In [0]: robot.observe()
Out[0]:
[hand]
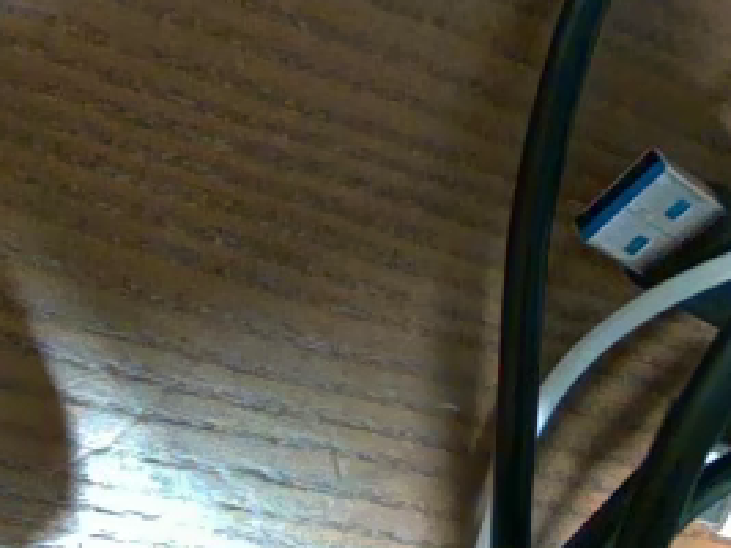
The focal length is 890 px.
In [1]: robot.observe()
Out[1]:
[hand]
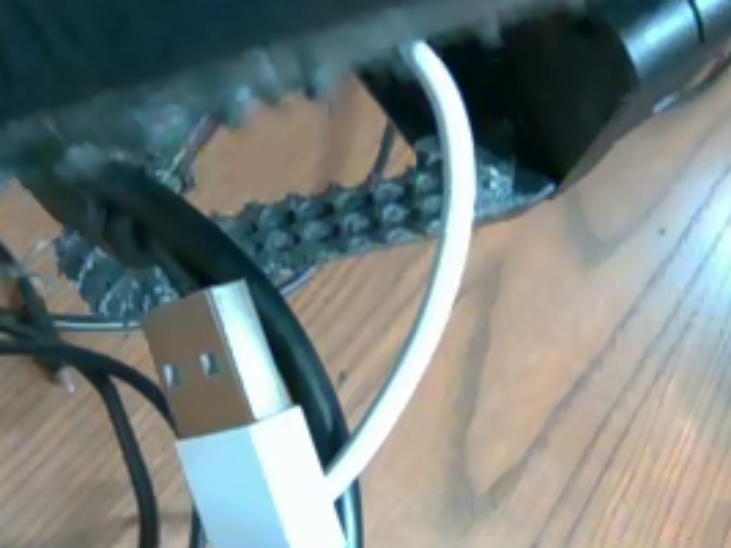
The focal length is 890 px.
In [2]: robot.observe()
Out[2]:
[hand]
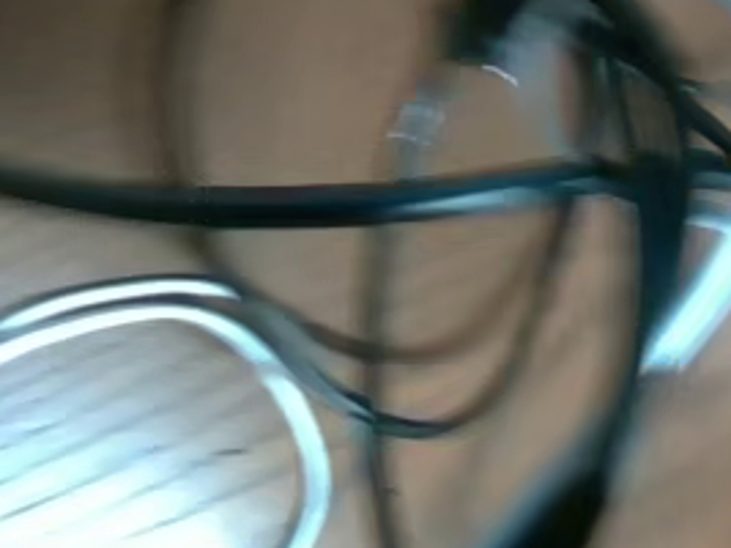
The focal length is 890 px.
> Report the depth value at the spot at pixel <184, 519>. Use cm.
20.9cm, roughly.
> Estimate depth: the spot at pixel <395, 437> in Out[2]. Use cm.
Somewhere near 23.9cm.
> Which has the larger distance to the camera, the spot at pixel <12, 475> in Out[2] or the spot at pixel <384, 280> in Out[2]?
The spot at pixel <384, 280> in Out[2], I'd say.
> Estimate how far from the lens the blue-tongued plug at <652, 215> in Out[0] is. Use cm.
11.2cm or so.
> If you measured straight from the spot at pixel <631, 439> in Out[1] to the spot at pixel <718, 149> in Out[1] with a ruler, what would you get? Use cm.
Approximately 18.6cm.
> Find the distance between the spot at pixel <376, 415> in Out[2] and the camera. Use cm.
Roughly 23.4cm.
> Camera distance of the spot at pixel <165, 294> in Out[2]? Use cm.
Maybe 20.0cm.
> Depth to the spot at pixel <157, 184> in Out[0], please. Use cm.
9.8cm.
